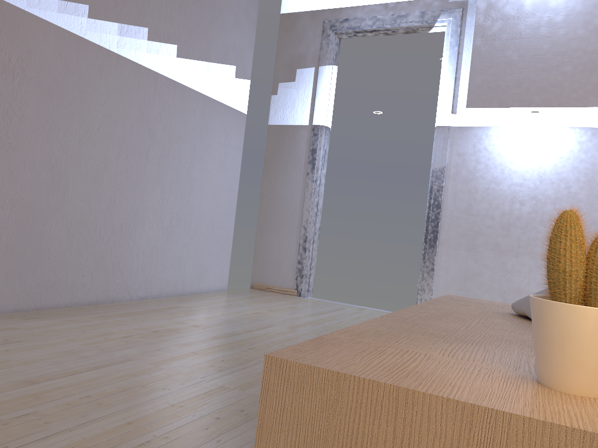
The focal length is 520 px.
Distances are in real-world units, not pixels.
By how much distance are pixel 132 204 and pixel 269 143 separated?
1504mm

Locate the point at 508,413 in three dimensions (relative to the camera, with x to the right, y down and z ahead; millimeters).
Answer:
(257, 233, 636)

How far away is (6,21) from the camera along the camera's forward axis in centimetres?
216

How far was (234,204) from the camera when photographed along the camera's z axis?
378cm

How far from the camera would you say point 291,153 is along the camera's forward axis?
4.02 metres

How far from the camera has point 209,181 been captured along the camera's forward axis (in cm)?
350

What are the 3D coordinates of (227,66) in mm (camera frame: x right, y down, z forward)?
(-491, -1080, 3553)

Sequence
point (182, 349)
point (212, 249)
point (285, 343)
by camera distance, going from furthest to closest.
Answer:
1. point (212, 249)
2. point (285, 343)
3. point (182, 349)

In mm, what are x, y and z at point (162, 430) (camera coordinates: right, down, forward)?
(-319, 482, 1207)

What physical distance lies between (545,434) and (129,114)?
264cm

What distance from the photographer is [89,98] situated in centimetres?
256

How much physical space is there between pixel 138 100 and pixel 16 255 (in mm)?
1061

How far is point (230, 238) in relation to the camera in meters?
3.78

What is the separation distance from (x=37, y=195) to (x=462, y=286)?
8.36 feet

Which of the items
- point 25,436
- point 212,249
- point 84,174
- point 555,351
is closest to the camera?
point 555,351

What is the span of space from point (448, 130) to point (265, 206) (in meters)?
1.49

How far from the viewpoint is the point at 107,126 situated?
268 centimetres

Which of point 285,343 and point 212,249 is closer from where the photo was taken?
point 285,343

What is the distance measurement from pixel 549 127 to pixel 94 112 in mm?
2661

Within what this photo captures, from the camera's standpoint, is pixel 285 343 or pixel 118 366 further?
pixel 285 343

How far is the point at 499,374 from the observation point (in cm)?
82

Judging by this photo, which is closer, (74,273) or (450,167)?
(74,273)

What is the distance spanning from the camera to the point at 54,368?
5.18 ft
